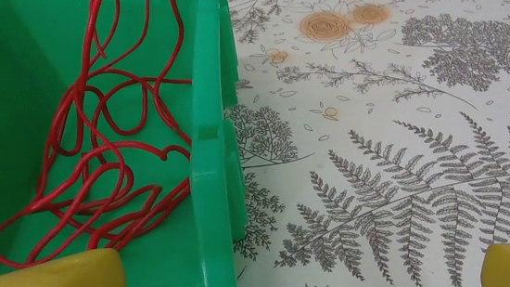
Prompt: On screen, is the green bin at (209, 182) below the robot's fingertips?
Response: no

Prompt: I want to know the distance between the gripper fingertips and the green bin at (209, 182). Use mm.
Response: 37

